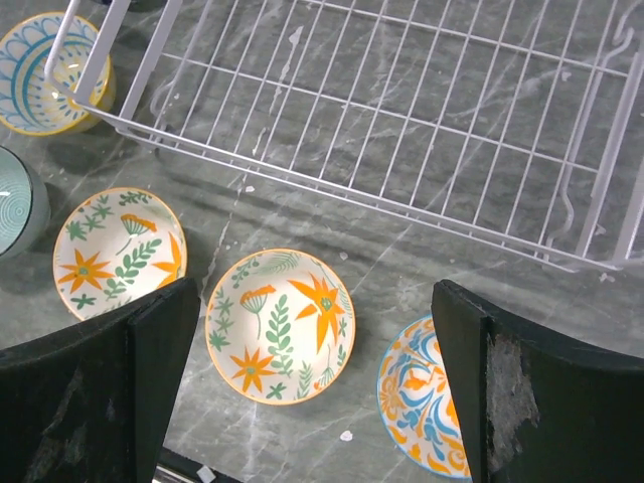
The straight-line distance between the gripper tips and the blue-orange bowl at x=423, y=397 is 23.6 cm.
